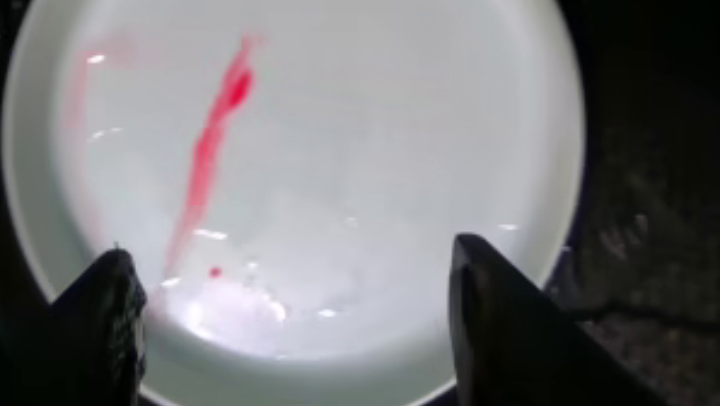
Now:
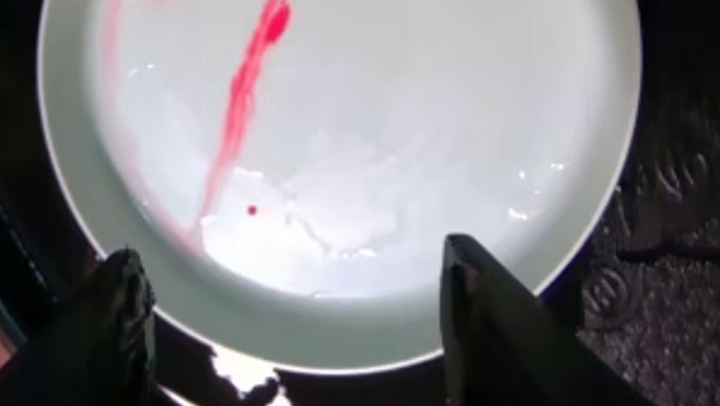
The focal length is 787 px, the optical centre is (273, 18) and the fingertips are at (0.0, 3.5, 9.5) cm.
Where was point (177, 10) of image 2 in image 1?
[142, 75]
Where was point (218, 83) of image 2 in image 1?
[182, 147]
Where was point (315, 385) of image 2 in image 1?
out of view
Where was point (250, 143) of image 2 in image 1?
[212, 206]
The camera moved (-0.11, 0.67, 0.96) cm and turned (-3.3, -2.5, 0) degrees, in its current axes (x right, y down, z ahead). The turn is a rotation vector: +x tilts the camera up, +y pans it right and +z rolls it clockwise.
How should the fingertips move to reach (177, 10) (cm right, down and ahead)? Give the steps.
Same point in image 1: (142, 75)
Lens distortion: small
With the camera's turn undone = (142, 75) rotated by (3.3, 2.5, 0) degrees = (177, 29)
Parallax in y = 29 − 10 = 19 px
Pixels from centre = 29 − 18 = 11 px
Depth = (focal length × move down − pixels from centre × move ahead) ÷ parallax = (787 × 0.67 − 11 × 0.96) ÷ 19 = (527.29 − 10.56) ÷ 19 = 516.73 ÷ 19 = 27.2 cm
Right of the camera = (x − centre x) × depth ÷ focal length = (177 − 273) × 27.2 ÷ 787 = -3.3 cm
Down from the camera = (y − centre y) × depth ÷ focal length = (10 − 18) × 27.2 ÷ 787 = -0.3 cm
From the fingertips = (right, down, depth) − fingertips = (-3.3, -0.3, 27.2) − (0.0, 3.5, 9.5) = (-3.3, -3.8, 17.7) cm
Between the fingers? no
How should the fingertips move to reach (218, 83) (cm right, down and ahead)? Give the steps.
Same point in image 1: (182, 147)
Lens distortion: small
With the camera's turn undone = (182, 147) rotated by (3.3, 2.5, 0) degrees = (217, 100)
Parallax in y = 100 − 83 = 17 px
Pixels from centre = 100 − 18 = 82 px
Depth = (focal length × move down − pixels from centre × move ahead) ÷ parallax = (787 × 0.67 − 82 × 0.96) ÷ 17 = (527.29 − 78.72) ÷ 17 = 448.57 ÷ 17 = 26.4 cm
Right of the camera = (x − centre x) × depth ÷ focal length = (218 − 273) × 26.4 ÷ 787 = -1.8 cm
Down from the camera = (y − centre y) × depth ÷ focal length = (83 − 18) × 26.4 ÷ 787 = 2.2 cm
From the fingertips = (right, down, depth) − fingertips = (-1.8, 2.2, 26.4) − (0.0, 3.5, 9.5) = (-1.8, -1.3, 16.9) cm
Between the fingers? no
